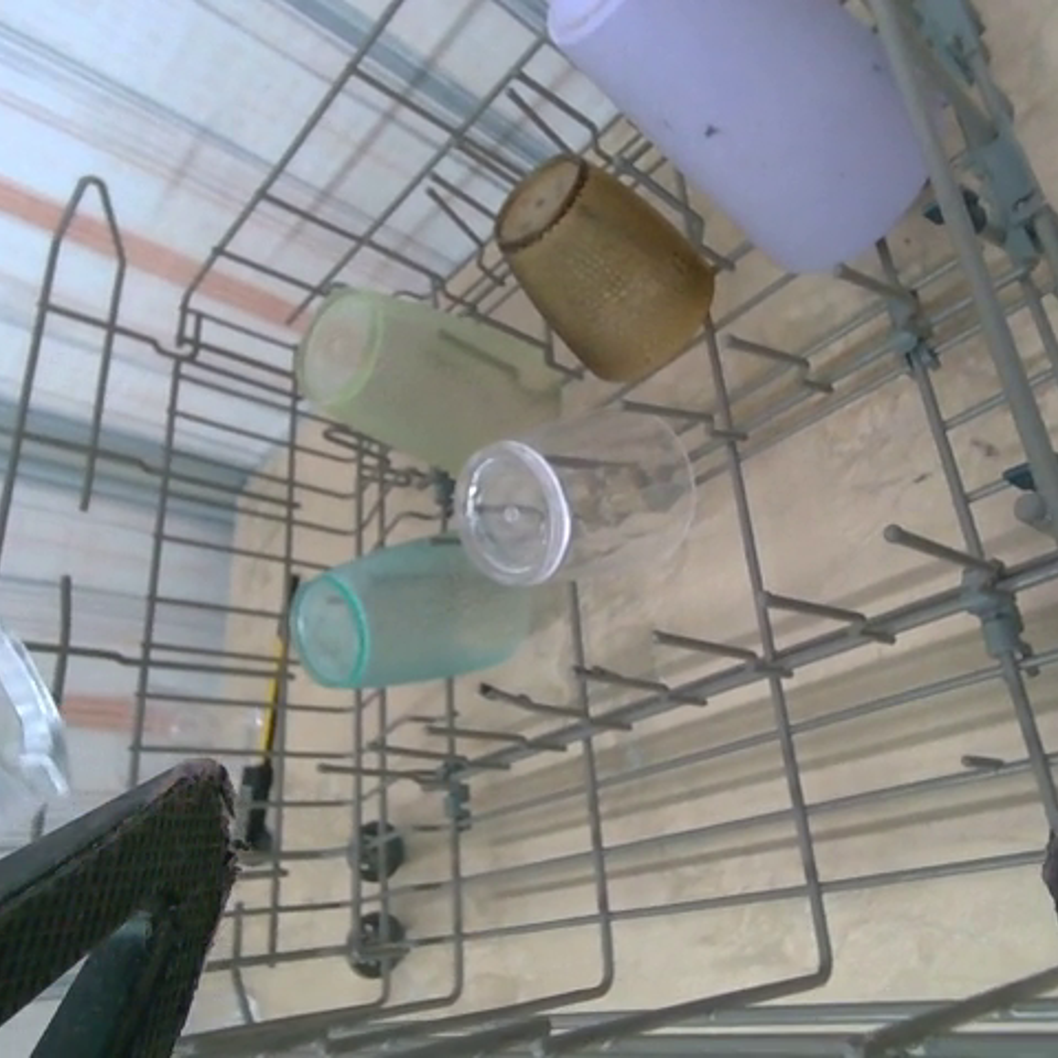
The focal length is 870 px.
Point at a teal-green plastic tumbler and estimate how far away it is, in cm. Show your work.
Location: (402, 616)
Endpoints: (291, 630), (529, 594)
Span in pixels = sqrt((529 - 291)**2 + (630 - 594)**2) = 241 px
Real span ~ 11.8 cm
Depth = focal length * real span / span in pixels = 870 * 11.8 / 241 = 42.6 cm
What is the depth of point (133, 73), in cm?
53.7
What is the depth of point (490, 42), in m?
0.542
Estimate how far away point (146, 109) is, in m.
0.560
